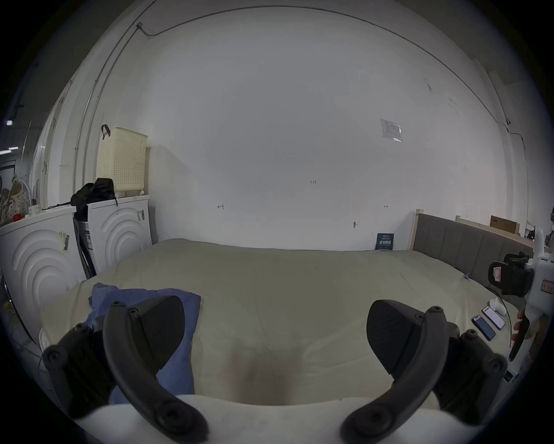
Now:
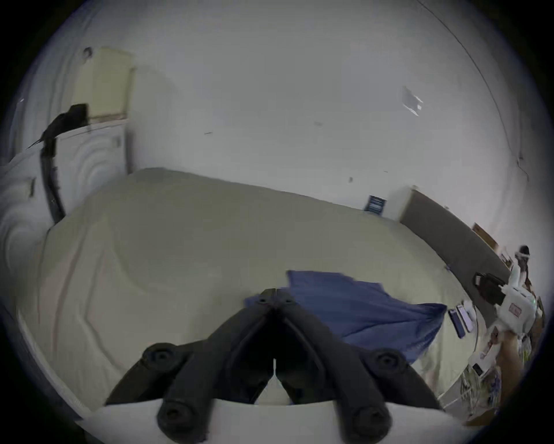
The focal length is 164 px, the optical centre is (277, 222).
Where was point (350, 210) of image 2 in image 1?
[360, 252]
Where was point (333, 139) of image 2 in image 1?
[329, 192]
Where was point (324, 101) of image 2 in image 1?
[312, 159]
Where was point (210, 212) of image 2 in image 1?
[227, 275]
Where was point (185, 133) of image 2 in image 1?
[200, 207]
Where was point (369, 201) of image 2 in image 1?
[378, 240]
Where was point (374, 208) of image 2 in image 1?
[384, 245]
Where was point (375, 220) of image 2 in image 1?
[386, 255]
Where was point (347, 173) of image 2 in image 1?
[349, 219]
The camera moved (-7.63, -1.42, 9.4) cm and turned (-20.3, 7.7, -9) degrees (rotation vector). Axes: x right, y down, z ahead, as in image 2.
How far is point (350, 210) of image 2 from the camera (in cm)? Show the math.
Match in image 1: (360, 252)
Lens distortion: too large to triangulate
Depth by eye ~ 104.0 cm
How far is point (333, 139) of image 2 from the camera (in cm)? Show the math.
Match in image 1: (329, 192)
Lens distortion: too large to triangulate
Depth by eye ~ 90.7 cm
